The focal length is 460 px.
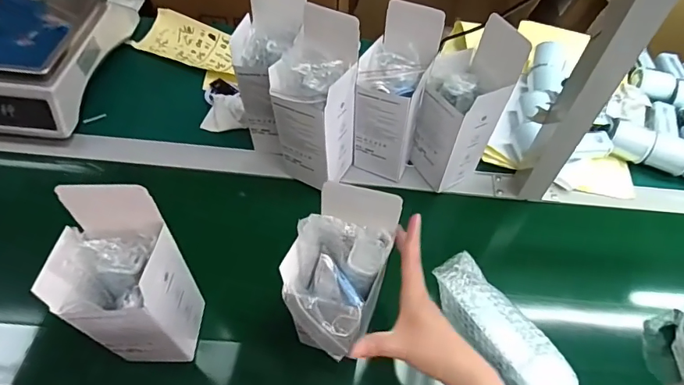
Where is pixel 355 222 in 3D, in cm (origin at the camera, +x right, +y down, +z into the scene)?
(1.3, 2.6, 41.0)

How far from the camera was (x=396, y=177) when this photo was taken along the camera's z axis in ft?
2.17

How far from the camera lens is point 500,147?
0.70 m

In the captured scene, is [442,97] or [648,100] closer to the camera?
[442,97]

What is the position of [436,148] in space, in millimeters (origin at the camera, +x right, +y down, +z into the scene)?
(130, -60, 614)

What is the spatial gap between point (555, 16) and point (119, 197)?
1203mm

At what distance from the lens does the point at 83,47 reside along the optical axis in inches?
27.08

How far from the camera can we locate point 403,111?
56.4 centimetres

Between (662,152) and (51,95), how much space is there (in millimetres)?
887

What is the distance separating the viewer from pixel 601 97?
481 millimetres

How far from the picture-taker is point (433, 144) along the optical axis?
0.62 m

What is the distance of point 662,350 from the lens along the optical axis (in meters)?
0.56

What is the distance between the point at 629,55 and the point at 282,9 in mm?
394

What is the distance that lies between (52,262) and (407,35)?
432mm

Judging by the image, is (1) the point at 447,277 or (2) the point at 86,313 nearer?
(2) the point at 86,313

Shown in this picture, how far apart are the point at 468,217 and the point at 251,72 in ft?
1.31

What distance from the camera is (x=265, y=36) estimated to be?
1.933ft

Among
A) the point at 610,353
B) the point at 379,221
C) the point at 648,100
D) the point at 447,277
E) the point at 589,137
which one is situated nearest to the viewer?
the point at 379,221

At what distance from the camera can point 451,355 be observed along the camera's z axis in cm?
37.1

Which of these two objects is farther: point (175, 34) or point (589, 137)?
point (175, 34)

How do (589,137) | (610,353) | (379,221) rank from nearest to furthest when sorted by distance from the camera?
1. (379,221)
2. (610,353)
3. (589,137)

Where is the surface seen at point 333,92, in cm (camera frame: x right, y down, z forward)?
(-0.9, -11.5, 52.1)

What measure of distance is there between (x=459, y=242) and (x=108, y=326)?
1.712 ft
